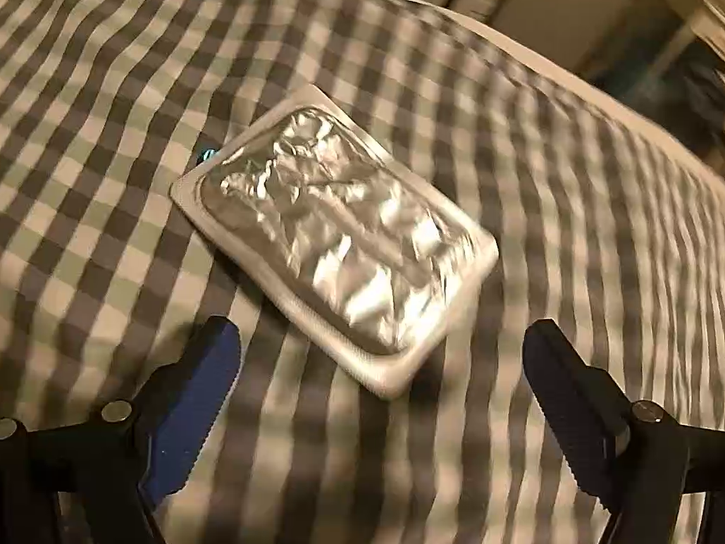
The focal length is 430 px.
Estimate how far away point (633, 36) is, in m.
1.479
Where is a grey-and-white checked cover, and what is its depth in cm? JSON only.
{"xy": [46, 119], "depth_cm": 13.3}
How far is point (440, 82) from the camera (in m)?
0.205
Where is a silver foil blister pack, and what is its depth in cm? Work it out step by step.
Pixel: (339, 231)
Edge pixels: (234, 140), (449, 330)
Apparent size = sqrt((449 - 234)**2 + (330 - 140)**2) = 287 px
Real size ~ 10.7 cm
Depth = focal length * real size / apparent size = 430 * 10.7 / 287 = 16.0 cm
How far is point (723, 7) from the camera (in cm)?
115.2
